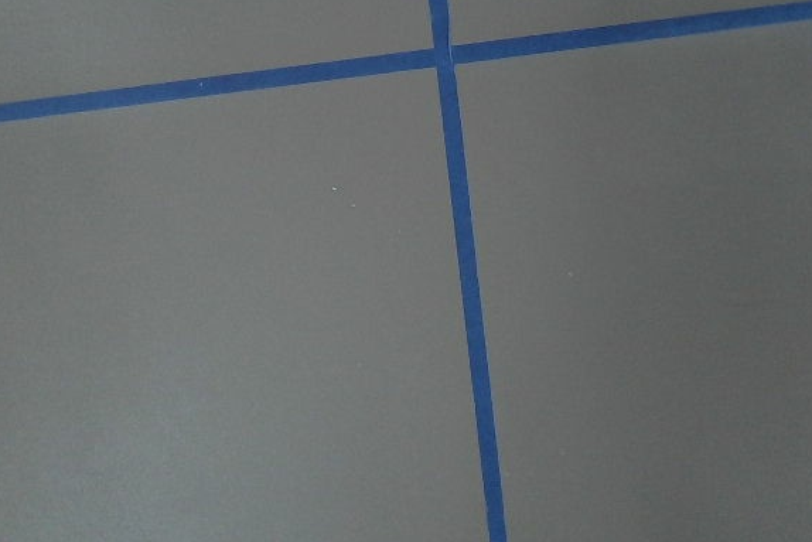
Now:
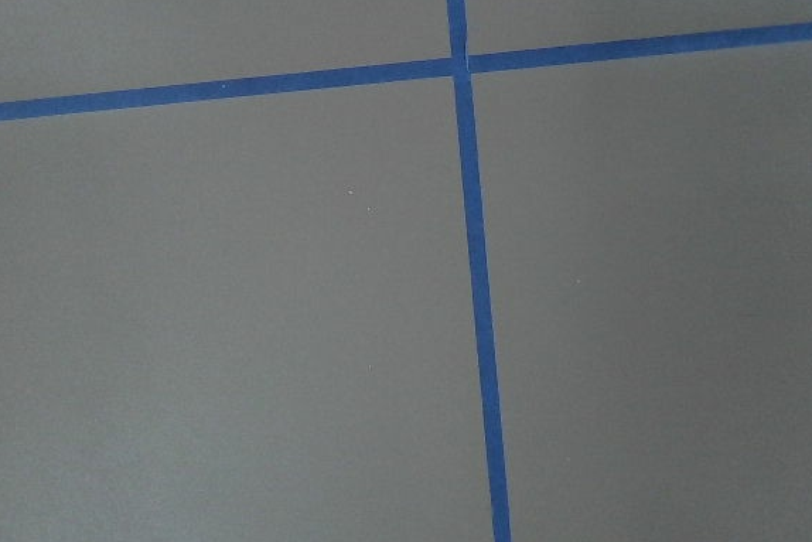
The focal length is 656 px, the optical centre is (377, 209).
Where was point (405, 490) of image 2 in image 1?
[397, 489]
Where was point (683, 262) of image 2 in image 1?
[678, 253]
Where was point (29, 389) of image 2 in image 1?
[17, 394]
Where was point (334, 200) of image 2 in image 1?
[317, 197]
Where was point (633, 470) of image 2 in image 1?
[629, 466]
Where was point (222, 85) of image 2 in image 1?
[200, 83]
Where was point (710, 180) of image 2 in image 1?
[705, 168]
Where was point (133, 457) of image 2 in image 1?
[123, 460]
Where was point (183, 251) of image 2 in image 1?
[166, 252]
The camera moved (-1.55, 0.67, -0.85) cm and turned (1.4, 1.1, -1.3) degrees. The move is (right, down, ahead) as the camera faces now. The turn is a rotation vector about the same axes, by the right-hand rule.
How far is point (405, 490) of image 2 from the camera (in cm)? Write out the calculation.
Match in image 1: (397, 489)
Lens distortion: small
Without the rotation = (397, 489) rotated by (-1.4, -1.1, 1.3) degrees = (378, 508)
Shift in x = 378 - 405 = -27 px
Pixels from centre = 378 - 377 = 1 px
Depth = (focal length × move right - pixels from centre × move ahead) / shift = (656 × (-1.55) - 1 × (-0.85)) / (-27) = (-1016.8 - (-0.85)) / (-27) = -1015.95 / (-27) = 37.6 cm
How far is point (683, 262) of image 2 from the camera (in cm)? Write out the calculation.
Match in image 1: (678, 253)
Lens distortion: small
Without the rotation = (678, 253) rotated by (-1.4, -1.1, 1.3) degrees = (662, 275)
Shift in x = 662 - 683 = -21 px
Pixels from centre = 662 - 377 = 285 px
Depth = (focal length × move right - pixels from centre × move ahead) / shift = (656 × (-1.55) - 285 × (-0.85)) / (-21) = (-1016.8 - (-242.25)) / (-21) = -774.55 / (-21) = 36.9 cm
